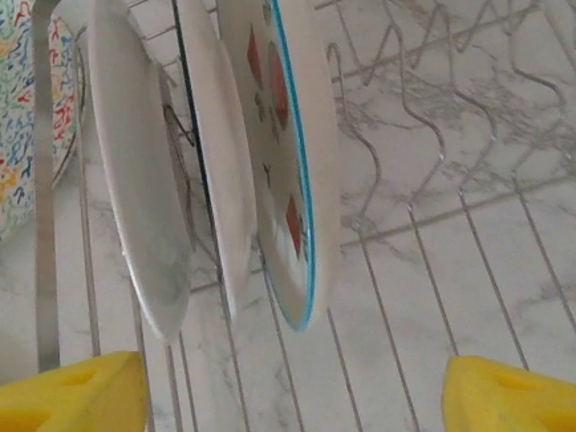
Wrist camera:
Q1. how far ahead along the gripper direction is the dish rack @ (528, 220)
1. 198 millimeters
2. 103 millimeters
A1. 1

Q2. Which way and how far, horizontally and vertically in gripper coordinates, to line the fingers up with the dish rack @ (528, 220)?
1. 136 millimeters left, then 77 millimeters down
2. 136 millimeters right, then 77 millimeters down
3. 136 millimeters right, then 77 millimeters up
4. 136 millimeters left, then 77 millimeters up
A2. 2

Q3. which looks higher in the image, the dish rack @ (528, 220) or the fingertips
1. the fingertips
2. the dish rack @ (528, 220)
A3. 2

